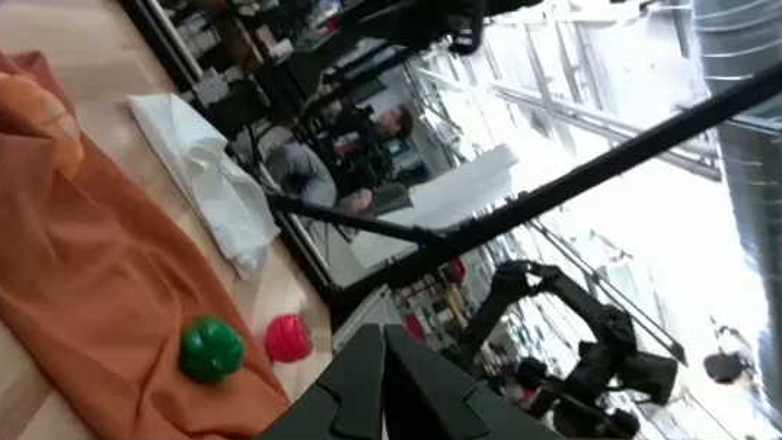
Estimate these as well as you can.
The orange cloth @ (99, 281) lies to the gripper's left.
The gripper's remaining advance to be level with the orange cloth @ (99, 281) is 19.2cm.
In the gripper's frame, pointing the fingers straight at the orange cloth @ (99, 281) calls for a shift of 17.4cm left and 6.0cm down.
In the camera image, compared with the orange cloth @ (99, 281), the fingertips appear lower.
